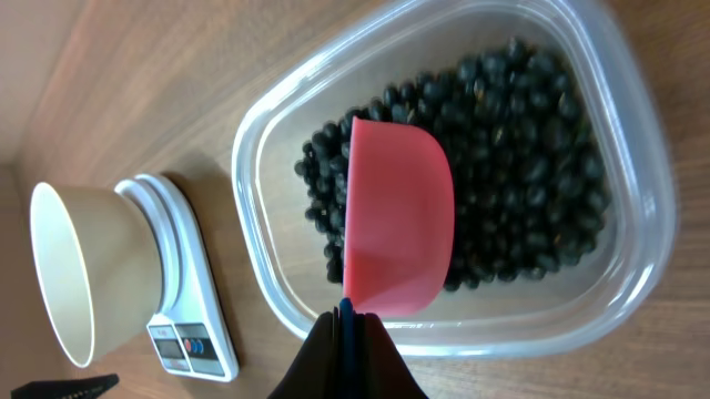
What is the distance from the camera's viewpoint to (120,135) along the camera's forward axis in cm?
44.1

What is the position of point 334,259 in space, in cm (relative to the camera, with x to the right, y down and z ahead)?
(-0.9, 3.2, 18.9)

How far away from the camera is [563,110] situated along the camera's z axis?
121 millimetres

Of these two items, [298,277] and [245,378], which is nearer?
[298,277]

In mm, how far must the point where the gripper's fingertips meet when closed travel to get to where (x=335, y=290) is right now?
159

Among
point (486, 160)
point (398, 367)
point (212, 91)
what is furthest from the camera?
point (212, 91)

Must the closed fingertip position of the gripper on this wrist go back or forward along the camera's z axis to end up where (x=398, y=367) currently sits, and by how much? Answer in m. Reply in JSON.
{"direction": "back", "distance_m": 0.030}

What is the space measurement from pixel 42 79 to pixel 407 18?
0.725 m

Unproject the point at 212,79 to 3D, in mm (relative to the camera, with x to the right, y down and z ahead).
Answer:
(-118, -102, 305)

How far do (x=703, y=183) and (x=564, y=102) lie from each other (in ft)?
0.203

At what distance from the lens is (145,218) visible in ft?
1.087

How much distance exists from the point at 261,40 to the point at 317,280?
18.0 centimetres

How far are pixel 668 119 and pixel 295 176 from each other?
20.3 cm

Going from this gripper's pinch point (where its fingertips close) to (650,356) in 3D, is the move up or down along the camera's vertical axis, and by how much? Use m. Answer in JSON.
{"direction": "down", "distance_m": 0.030}

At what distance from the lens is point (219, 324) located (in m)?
0.332

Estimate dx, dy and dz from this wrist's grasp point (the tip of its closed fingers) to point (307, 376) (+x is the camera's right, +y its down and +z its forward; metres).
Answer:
(-0.007, -0.004, -0.033)

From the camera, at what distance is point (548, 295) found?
166 mm

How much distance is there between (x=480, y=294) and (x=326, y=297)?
0.113 meters

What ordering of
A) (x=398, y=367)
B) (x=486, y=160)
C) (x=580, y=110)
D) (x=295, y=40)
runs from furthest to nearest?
(x=295, y=40), (x=486, y=160), (x=580, y=110), (x=398, y=367)

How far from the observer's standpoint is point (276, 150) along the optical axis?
0.875 ft

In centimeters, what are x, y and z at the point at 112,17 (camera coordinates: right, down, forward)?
(-27.3, -20.8, 40.7)

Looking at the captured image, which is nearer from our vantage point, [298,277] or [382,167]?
[382,167]

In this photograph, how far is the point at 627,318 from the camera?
0.149m

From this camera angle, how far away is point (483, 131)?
14.0 centimetres

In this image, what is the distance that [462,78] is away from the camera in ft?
0.463

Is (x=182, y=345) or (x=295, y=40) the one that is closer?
(x=295, y=40)

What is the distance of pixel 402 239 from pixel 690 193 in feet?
0.362
